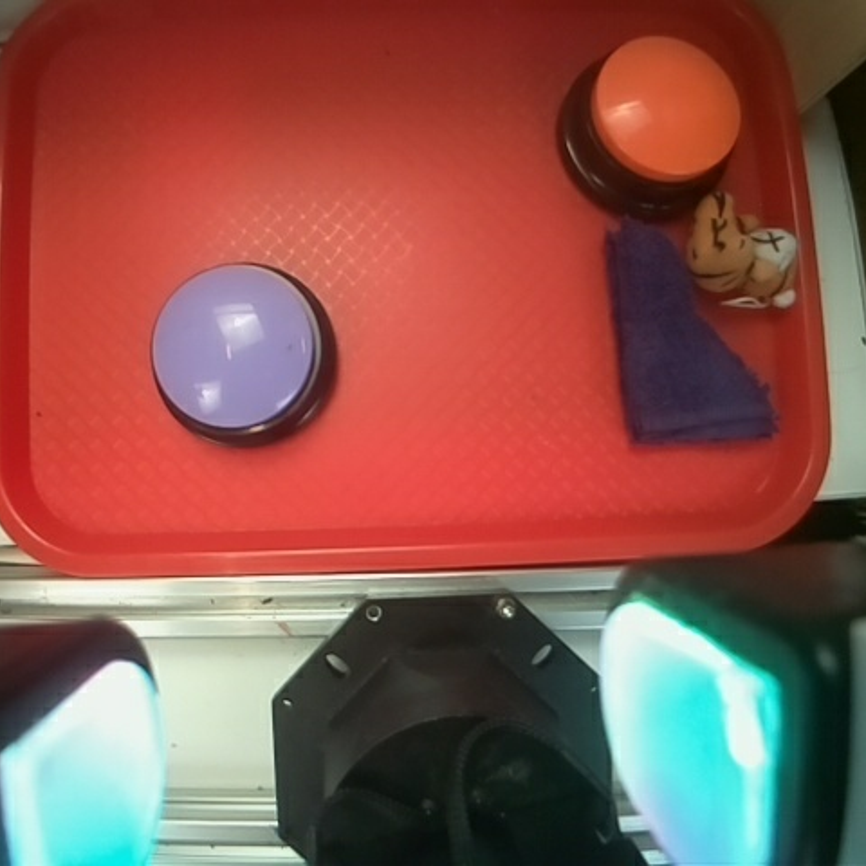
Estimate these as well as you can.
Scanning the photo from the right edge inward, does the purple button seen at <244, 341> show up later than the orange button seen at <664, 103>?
yes
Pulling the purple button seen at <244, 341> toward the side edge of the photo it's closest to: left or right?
left
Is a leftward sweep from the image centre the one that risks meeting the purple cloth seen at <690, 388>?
no
